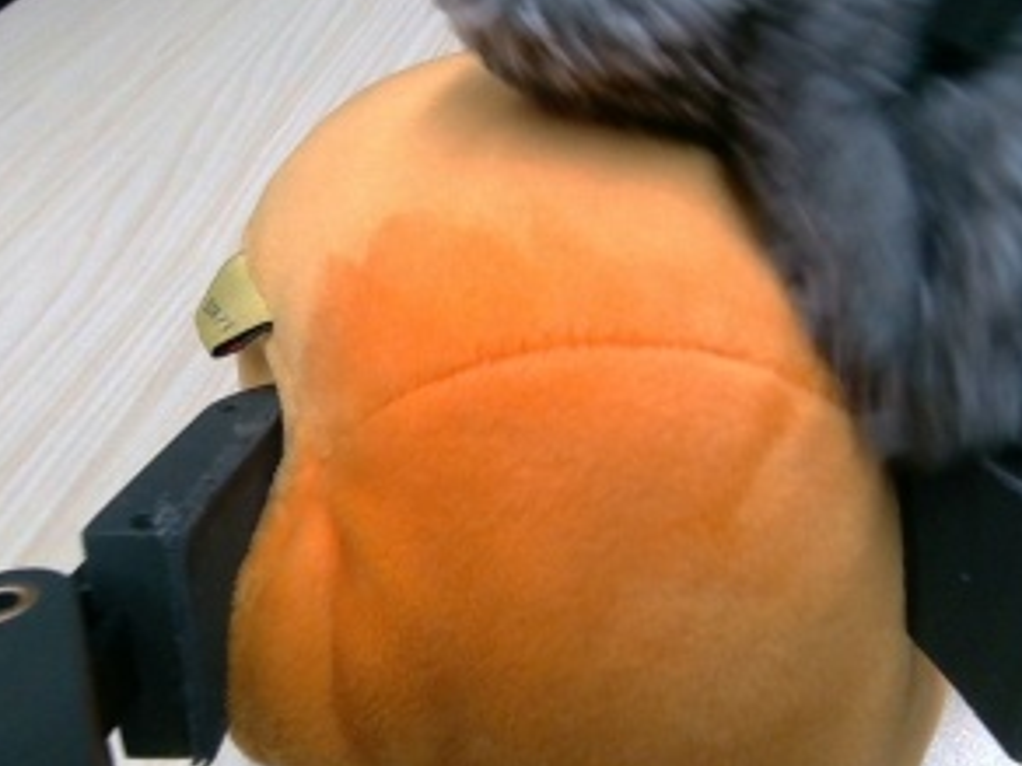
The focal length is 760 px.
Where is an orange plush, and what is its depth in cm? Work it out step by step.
Position in the image: (572, 596)
Endpoints: (288, 426), (852, 426)
Span in the image = 852 - 288 = 564 px
Physical span ≈ 5.5 cm
Depth = focal length * physical span / span in the image = 760 * 5.5 / 564 = 7.4 cm
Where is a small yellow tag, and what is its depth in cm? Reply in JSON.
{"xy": [232, 316], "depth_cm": 9.1}
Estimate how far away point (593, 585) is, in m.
0.068
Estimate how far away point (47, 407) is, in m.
0.234
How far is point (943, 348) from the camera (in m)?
0.070
